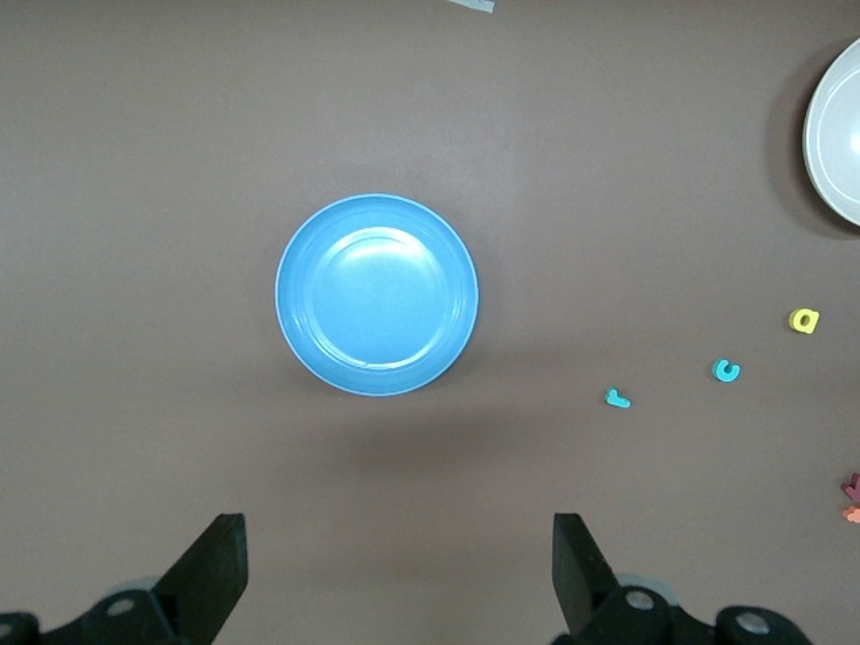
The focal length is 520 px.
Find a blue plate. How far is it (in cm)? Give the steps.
Position in the image: (378, 282)
Opposite edges: (276, 294), (477, 294)
Span in the image = 477 - 276 = 201 px
Physical span ≈ 19.7 cm
Depth = focal length · physical span / span in the image = 520 · 19.7 / 201 = 51.0 cm
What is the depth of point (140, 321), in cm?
52.9
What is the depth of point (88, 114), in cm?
50.0
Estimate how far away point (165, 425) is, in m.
0.544
